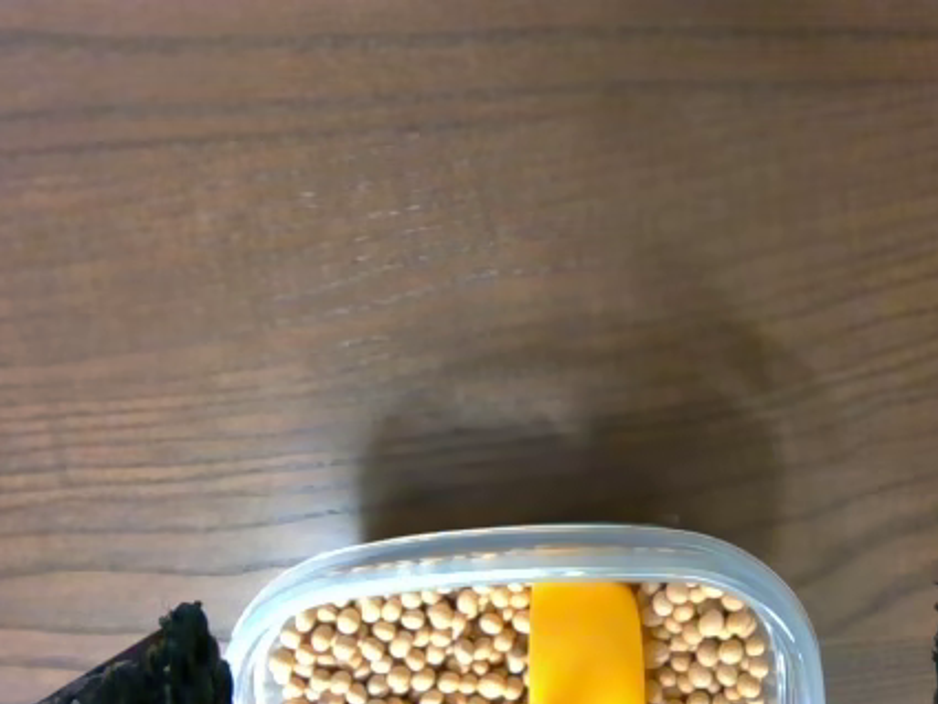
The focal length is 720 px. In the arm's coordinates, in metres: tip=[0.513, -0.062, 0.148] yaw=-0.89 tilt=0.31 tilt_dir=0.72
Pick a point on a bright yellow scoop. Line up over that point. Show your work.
Bright yellow scoop: at (588, 641)
Going straight down, the gripper lands at: (561, 443)
Offset right in the image ≈ 0.009 m
Offset up in the image ≈ -0.040 m
Image right, in the arm's axes = (cos(yaw), sin(yaw)) = (cos(-0.89), sin(-0.89)) = (0.629, -0.777)
Image up, in the arm's axes = (-sin(yaw), cos(yaw)) = (0.777, 0.629)
Move = offset right × image right + offset up × image up = 0.009 × (0.629, -0.777) + (-0.040) × (0.777, 0.629) = (-0.025, -0.032) m
New position = tip + move = (0.513, -0.062) + (-0.025, -0.032) = (0.488, -0.094) m
Distance to move = √((-0.025)² + (-0.032)²) = 0.041 m
Lined up to begin with (within 0.02 m)? 0.041 ≥ 0.02, so no
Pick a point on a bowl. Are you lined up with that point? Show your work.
Bowl: at (616, 552)
Going straight down, the gripper lands at: (561, 443)
Offset right in the image ≈ 0.015 m
Offset up in the image ≈ -0.016 m
Image right, in the arm's axes = (cos(yaw), sin(yaw)) = (cos(-0.89), sin(-0.89)) = (0.629, -0.777)
Image up, in the arm's axes = (-sin(yaw), cos(yaw)) = (0.777, 0.629)
Move = offset right × image right + offset up × image up = 0.015 × (0.629, -0.777) + (-0.016) × (0.777, 0.629) = (-0.003, -0.022) m
New position = tip + move = (0.513, -0.062) + (-0.003, -0.022) = (0.510, -0.084) m
Distance to move = √((-0.003)² + (-0.022)²) = 0.022 m
Lined up (within 0.02 m)? 0.022 ≥ 0.02, so no
